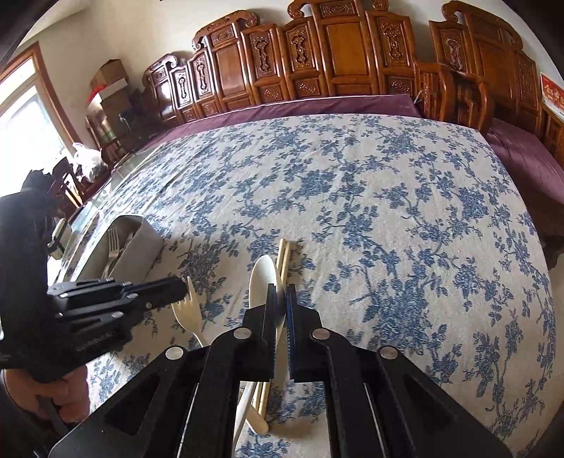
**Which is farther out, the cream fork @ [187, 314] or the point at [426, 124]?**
point at [426, 124]

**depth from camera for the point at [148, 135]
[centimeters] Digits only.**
150.6

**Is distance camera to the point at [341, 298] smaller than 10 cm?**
No.

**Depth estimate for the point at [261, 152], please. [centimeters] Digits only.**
40.6

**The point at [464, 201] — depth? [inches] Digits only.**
8.2

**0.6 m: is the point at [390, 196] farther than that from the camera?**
No.

